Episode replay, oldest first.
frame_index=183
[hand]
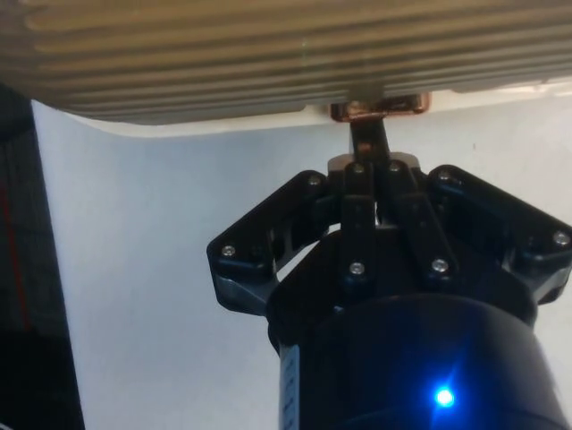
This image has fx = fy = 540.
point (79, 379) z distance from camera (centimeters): 52.9
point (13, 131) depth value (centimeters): 128.4
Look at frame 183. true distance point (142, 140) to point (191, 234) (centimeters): 8.3
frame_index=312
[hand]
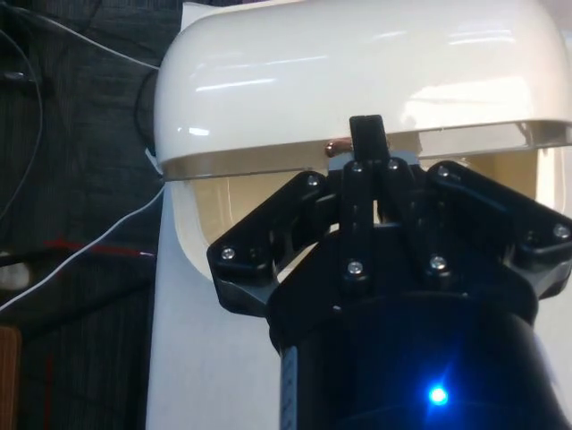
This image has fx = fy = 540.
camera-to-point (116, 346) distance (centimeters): 153.7
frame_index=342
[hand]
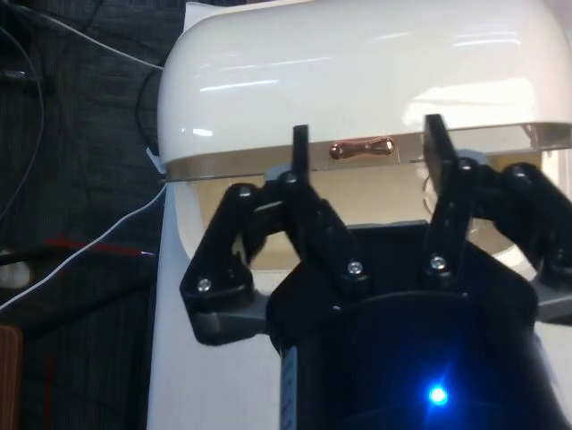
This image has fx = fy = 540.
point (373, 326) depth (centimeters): 12.4
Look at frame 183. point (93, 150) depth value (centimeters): 42.8
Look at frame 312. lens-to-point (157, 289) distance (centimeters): 67.6
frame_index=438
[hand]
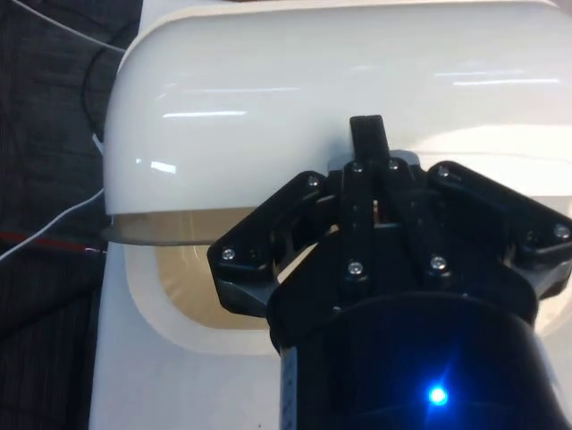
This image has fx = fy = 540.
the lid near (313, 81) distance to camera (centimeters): 27.7
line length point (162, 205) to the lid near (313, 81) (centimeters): 10.1
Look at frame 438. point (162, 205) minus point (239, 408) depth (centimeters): -28.3
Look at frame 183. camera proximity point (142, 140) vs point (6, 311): point (142, 140)
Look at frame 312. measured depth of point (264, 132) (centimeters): 37.7
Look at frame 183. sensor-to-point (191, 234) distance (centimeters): 44.7
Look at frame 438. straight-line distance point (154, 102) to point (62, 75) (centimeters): 119.6
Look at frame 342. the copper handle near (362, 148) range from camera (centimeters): 37.2
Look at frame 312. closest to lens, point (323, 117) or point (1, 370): point (323, 117)
